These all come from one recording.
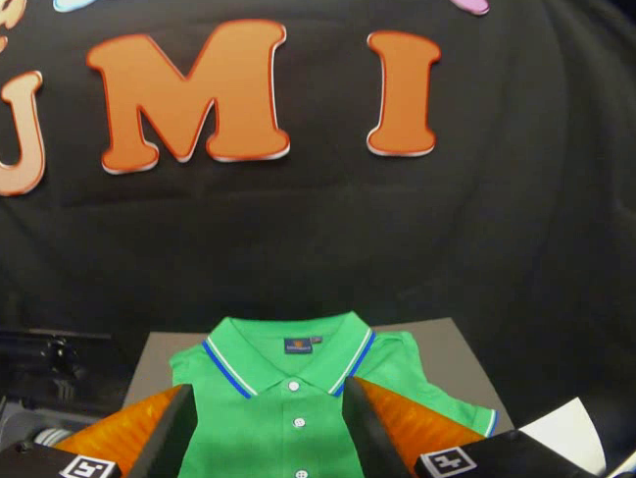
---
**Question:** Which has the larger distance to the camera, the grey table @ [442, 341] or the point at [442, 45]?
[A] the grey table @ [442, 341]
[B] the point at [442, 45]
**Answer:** B

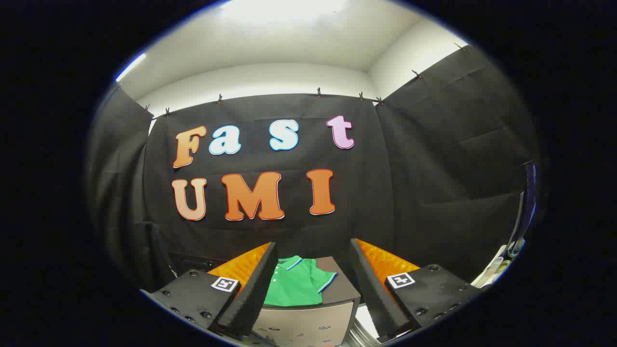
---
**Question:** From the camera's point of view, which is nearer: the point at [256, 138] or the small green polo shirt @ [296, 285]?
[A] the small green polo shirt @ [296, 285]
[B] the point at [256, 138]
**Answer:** A

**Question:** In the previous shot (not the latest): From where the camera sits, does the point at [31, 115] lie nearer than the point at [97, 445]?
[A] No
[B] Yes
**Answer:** A

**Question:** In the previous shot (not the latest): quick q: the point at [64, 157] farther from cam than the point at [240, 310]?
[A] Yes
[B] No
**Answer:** B

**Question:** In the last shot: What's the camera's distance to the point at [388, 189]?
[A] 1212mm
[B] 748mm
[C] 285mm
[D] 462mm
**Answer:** A

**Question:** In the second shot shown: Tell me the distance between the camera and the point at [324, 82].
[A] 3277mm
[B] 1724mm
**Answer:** B

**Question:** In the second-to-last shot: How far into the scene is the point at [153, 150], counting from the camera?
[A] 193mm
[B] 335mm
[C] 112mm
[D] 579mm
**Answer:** D

